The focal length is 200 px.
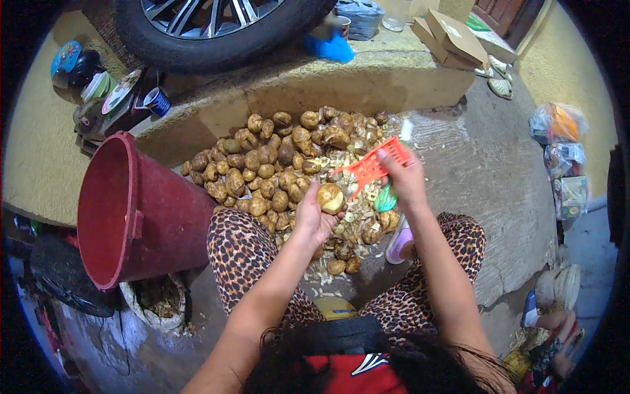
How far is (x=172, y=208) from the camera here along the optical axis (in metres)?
0.46

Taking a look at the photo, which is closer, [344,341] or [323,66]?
[344,341]

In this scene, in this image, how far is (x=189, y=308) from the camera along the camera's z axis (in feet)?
2.29

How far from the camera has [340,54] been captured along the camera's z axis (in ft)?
1.78

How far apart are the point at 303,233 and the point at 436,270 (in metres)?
0.23

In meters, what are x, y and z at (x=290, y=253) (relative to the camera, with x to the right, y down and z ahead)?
(-0.037, 0.092, 0.310)

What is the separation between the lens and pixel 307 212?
333 millimetres

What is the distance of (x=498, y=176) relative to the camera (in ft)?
2.27

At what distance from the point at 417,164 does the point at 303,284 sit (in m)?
0.63

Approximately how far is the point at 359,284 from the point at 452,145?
2.459 ft

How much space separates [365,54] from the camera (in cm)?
56.1

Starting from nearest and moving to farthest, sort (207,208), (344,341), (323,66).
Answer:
(344,341) < (323,66) < (207,208)

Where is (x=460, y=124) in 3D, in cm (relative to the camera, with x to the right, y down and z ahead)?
(72.5, -35.2, 76.5)

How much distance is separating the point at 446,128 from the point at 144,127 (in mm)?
1308

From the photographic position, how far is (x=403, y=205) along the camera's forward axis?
29.9cm

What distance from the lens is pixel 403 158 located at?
30.8cm

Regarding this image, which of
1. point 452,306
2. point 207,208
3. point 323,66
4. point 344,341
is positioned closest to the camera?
point 452,306

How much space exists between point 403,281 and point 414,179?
229 millimetres

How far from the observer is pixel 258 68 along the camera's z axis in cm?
55.1

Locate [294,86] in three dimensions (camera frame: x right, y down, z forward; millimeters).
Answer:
(-64, -368, 611)

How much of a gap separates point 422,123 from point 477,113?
380 mm

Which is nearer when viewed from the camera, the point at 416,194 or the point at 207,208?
the point at 416,194
